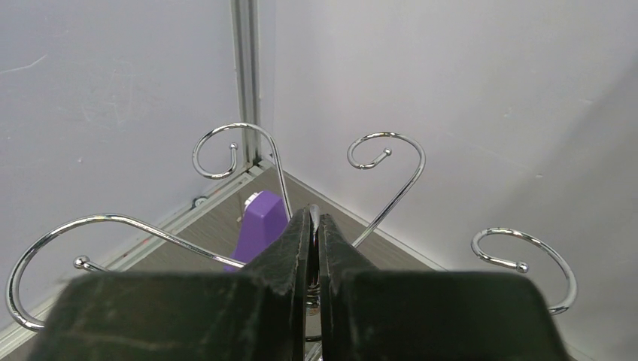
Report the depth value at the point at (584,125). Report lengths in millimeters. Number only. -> 346
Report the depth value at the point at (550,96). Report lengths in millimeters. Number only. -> 352
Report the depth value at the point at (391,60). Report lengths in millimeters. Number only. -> 439
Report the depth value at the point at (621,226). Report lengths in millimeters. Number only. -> 375
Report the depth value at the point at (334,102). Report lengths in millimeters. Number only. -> 536
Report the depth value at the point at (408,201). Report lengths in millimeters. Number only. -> 548
